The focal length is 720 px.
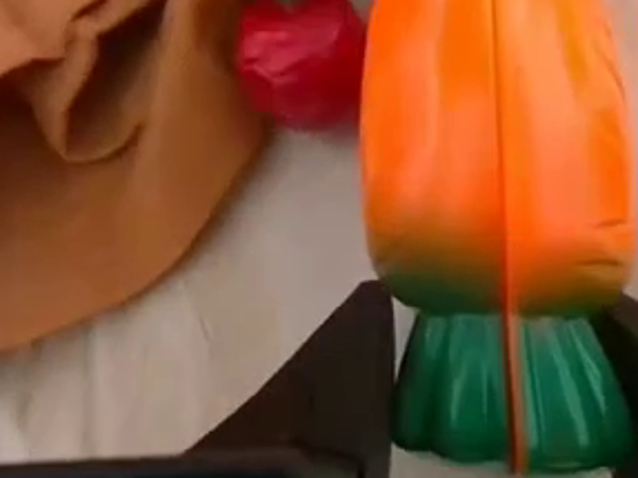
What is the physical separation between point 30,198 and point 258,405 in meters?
0.09

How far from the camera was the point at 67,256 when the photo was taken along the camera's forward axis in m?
0.14

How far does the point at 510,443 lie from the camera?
79 mm

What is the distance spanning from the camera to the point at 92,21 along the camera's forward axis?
0.455 ft

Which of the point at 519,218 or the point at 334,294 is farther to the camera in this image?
the point at 334,294

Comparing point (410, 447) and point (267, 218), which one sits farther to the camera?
point (267, 218)

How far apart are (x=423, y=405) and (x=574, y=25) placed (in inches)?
1.86

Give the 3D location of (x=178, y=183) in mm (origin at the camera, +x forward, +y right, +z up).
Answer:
(136, -25, 10)

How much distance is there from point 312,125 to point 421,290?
0.163 feet

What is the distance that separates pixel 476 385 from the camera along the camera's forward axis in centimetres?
8.0

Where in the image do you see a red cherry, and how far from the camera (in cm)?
(301, 54), 11.6 cm

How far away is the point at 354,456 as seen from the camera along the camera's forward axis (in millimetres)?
62

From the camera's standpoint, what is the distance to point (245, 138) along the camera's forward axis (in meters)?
0.13

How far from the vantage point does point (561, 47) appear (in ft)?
0.26

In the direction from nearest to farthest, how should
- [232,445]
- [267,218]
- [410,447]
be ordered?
[232,445] → [410,447] → [267,218]

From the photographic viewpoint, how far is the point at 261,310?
0.14 meters

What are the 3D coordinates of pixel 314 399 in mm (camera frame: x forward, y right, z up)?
(72, 0, -15)

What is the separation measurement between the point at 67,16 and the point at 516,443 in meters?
0.11
